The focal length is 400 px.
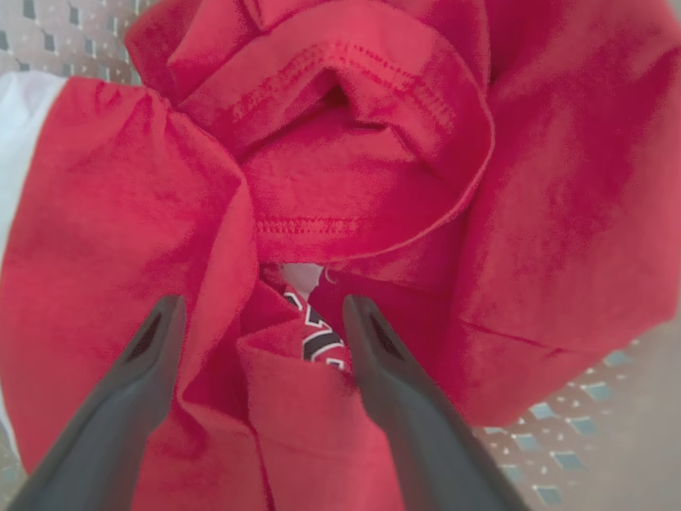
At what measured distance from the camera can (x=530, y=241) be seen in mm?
123

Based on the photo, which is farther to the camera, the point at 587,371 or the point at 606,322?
the point at 587,371

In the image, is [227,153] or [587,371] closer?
[227,153]

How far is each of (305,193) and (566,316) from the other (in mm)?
83

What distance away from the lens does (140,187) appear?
4.08 inches

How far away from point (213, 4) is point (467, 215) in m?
0.097

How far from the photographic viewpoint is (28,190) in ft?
0.292

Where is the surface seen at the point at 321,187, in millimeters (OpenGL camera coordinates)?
(-6, 21, -127)

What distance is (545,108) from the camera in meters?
0.115

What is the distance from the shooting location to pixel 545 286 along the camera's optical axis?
0.123 m

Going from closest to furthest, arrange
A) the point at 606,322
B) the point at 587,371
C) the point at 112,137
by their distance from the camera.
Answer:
1. the point at 112,137
2. the point at 606,322
3. the point at 587,371

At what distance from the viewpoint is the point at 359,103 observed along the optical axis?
0.351ft

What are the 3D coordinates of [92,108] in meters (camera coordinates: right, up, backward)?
(-0.065, 0.039, -0.095)

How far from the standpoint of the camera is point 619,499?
12.1 centimetres

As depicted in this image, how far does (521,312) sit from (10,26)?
0.162m

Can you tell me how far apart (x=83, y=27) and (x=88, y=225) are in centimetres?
6.8

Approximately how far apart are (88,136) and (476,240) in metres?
0.116

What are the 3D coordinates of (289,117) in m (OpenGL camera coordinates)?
(-0.015, 0.040, -0.114)

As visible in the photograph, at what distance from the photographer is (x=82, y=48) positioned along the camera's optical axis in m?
0.118

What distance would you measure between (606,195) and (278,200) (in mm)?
89

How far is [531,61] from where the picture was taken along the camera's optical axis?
4.29 inches

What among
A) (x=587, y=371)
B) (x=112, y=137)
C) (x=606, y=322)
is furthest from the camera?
(x=587, y=371)

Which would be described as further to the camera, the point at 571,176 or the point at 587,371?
the point at 587,371
